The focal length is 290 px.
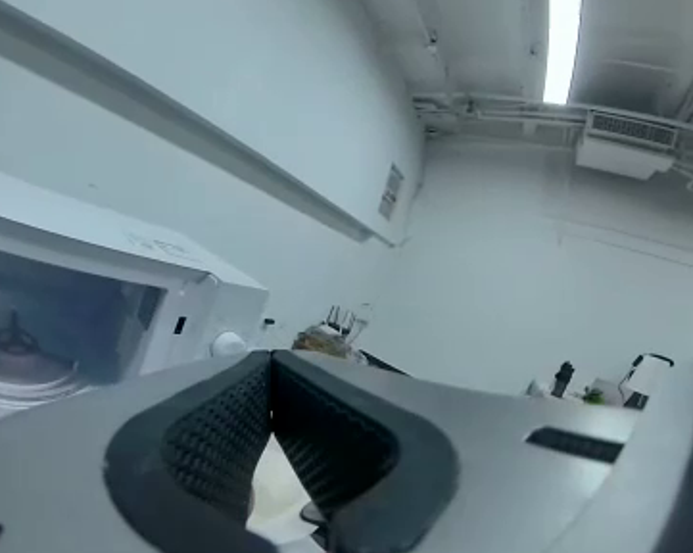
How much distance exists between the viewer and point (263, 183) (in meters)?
1.731

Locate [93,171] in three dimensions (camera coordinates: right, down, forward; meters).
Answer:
(-1.059, -0.407, 0.865)

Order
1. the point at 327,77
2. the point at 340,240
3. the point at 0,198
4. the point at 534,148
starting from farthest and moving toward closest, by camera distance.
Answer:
the point at 534,148, the point at 340,240, the point at 327,77, the point at 0,198

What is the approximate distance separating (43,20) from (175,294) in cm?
117.3

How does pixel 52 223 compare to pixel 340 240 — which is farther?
pixel 340 240

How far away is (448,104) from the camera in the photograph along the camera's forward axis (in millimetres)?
2836

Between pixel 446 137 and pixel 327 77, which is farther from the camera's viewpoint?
pixel 446 137

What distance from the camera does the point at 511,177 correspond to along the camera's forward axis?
10.355 ft

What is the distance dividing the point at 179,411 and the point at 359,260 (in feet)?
9.953

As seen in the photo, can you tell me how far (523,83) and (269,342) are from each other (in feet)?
11.417

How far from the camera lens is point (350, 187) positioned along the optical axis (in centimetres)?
235.5

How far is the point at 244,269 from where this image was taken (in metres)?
1.865

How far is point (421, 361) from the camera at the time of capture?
3.372m

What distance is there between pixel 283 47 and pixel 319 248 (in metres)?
1.600

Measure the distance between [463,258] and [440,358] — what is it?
1.109 metres

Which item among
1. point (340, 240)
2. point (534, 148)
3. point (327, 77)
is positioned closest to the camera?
point (327, 77)

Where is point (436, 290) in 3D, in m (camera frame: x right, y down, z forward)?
(1.021, 0.177, 3.415)

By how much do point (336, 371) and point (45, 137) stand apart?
53.69 inches

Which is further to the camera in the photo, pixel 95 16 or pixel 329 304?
pixel 329 304

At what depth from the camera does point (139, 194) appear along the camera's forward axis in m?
1.088

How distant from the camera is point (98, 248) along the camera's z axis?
8.07 inches

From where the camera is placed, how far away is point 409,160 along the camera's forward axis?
322.6 cm

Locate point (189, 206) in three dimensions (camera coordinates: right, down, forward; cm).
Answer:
(-82.4, -35.3, 134.4)
